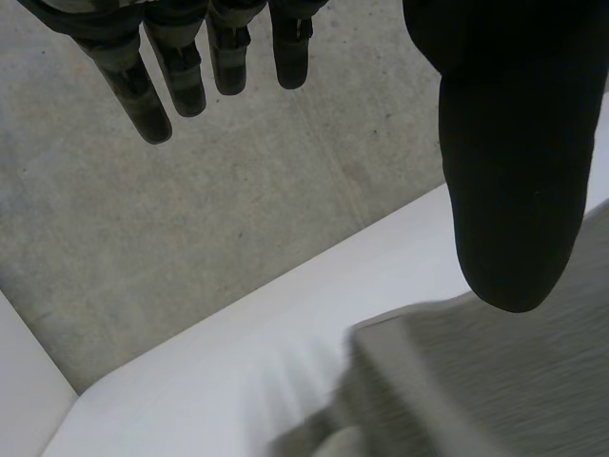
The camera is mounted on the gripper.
The distance between the camera and the spot at pixel 253,60 comes out to 63.2 centimeters.
The camera sees the spot at pixel 23,324 at a depth of 57.4 centimeters.
From where the picture was taken, the spot at pixel 61,194 is about 58.9 centimeters away.
From the spot at pixel 147,268 to the spot at pixel 23,324 it is 19.6 centimeters.
